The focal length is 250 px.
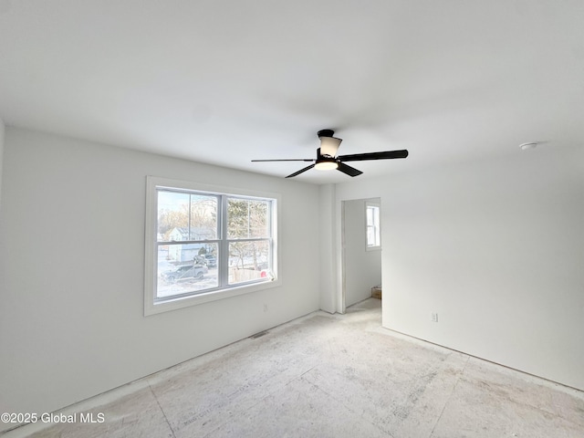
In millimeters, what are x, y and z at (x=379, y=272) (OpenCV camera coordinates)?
(2118, 1297, 6082)

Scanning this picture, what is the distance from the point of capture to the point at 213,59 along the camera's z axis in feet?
4.30

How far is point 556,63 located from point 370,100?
37.4 inches

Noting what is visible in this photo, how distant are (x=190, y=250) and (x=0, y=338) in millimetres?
1687

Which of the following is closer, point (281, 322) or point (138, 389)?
point (138, 389)

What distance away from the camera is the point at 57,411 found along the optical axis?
2.20 meters

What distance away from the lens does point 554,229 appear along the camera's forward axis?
8.70 ft

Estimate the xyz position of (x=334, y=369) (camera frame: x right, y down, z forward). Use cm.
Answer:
(48, 168, 281)

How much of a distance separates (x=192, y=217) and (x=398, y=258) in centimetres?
308

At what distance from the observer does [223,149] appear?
2.70m

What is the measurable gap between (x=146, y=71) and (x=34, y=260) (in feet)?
6.48

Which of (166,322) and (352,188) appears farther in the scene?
(352,188)

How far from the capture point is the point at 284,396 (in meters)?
2.36

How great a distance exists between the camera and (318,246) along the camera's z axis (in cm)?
486

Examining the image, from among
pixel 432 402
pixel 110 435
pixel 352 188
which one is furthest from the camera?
pixel 352 188

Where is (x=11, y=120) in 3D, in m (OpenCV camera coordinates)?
(-2.21, -0.77, 1.97)

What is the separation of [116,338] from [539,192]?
186 inches

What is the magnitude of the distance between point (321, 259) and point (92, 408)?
3.65 metres

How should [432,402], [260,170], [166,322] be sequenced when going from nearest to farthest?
[432,402] → [166,322] → [260,170]

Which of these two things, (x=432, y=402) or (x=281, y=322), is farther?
(x=281, y=322)

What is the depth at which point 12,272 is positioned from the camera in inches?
81.0

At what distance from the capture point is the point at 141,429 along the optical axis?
1986 millimetres

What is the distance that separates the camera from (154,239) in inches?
112
